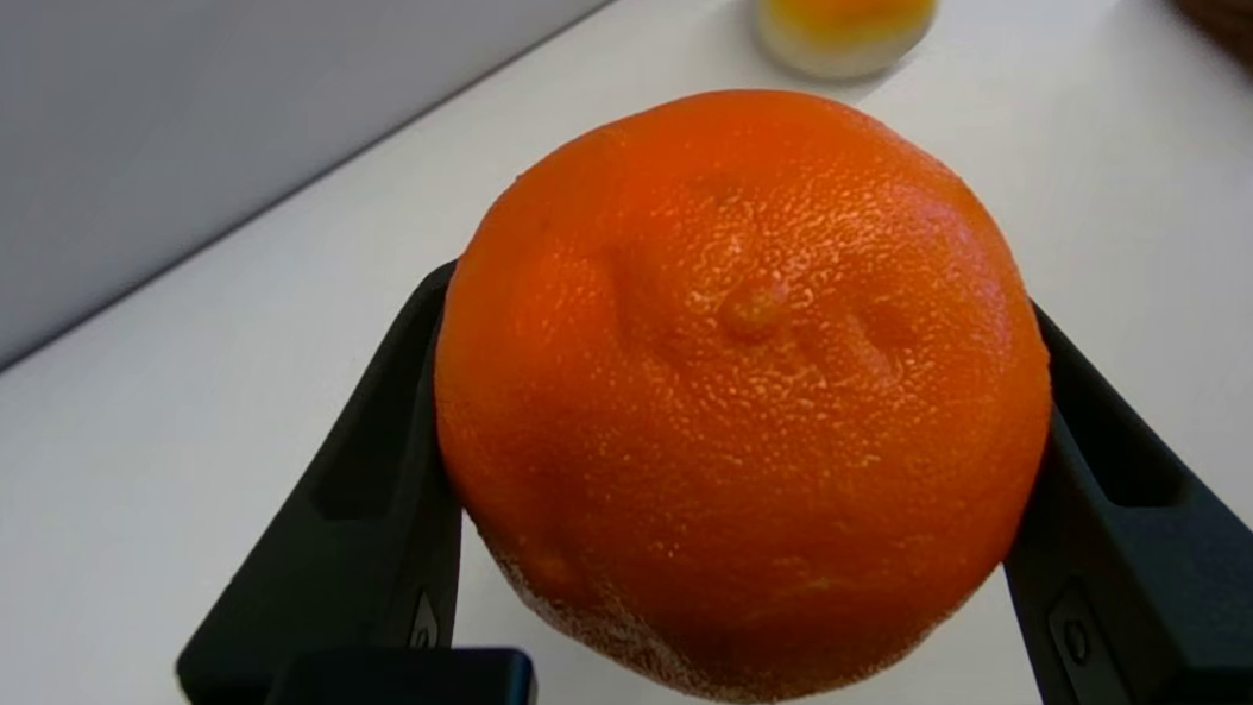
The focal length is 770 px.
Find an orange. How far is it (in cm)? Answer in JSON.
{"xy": [742, 391], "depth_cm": 6.7}
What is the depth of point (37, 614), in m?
0.193
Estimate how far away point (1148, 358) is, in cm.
25.4
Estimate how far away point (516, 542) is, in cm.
7.6
